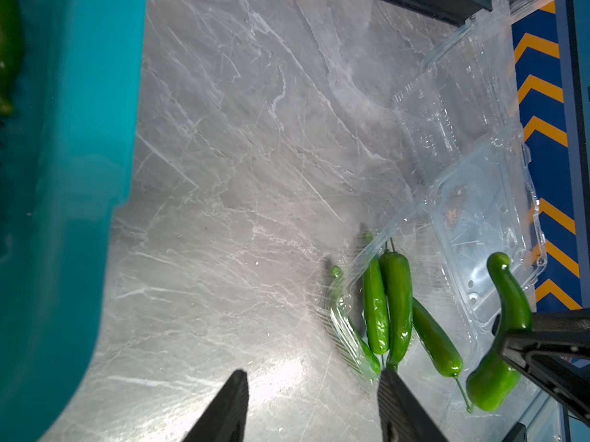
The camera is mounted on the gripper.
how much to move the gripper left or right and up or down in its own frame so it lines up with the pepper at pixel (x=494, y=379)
Right by 5in, then down by 3in

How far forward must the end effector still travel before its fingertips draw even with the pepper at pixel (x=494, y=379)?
2in

